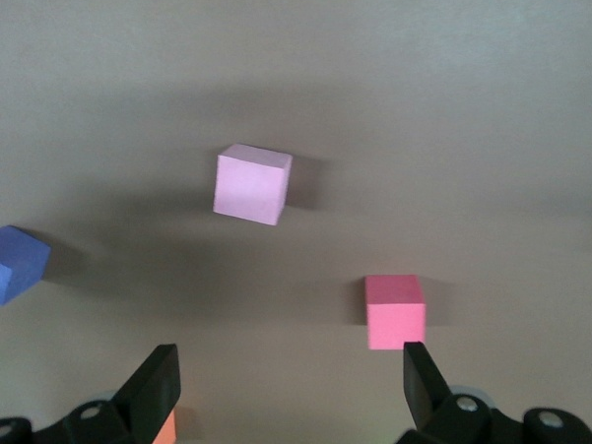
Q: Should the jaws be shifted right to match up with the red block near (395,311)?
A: Yep.
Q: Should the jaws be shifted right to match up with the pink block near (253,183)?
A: Nope.
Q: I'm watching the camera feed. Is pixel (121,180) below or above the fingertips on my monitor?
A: Above.
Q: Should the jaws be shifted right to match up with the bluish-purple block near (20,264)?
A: Nope.
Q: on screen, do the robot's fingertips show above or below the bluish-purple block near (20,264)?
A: Below.
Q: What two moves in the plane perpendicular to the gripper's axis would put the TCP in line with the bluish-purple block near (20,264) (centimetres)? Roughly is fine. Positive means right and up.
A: (-33, -3)
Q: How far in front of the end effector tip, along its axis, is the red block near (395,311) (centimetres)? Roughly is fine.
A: 23
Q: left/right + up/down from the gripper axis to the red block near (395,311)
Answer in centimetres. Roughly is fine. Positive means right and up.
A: (10, -8)
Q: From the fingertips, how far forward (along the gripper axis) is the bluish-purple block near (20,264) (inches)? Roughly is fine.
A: 11
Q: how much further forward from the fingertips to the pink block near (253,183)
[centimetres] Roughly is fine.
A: 21
